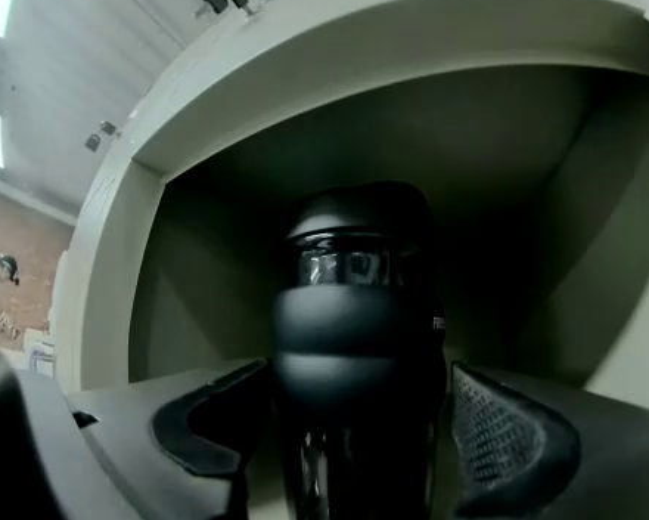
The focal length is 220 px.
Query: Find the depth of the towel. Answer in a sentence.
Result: I don't see the towel anywhere in the frame.
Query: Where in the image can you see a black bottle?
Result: (354, 316)
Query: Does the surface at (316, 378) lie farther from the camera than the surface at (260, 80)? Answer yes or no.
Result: Yes.
